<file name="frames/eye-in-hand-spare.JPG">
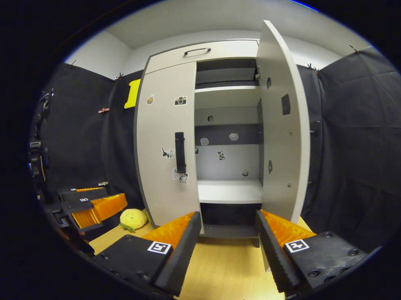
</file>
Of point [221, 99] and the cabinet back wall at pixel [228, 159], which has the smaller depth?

point [221, 99]

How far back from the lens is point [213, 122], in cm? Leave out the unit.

68.4

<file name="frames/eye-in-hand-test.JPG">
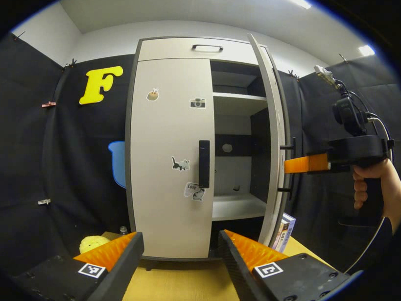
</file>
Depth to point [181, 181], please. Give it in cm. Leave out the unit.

45.8

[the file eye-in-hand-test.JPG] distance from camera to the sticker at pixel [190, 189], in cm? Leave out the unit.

46.1

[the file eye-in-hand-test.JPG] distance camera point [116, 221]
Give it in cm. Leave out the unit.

79.9

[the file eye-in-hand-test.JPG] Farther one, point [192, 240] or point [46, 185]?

point [46, 185]

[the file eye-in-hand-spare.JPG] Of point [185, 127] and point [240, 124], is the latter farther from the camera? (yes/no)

yes

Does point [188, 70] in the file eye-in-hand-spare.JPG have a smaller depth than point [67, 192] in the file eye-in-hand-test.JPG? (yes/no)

yes

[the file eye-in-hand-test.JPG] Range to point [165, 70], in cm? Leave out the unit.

46.1

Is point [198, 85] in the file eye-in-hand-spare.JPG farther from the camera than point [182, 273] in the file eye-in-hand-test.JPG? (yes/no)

yes

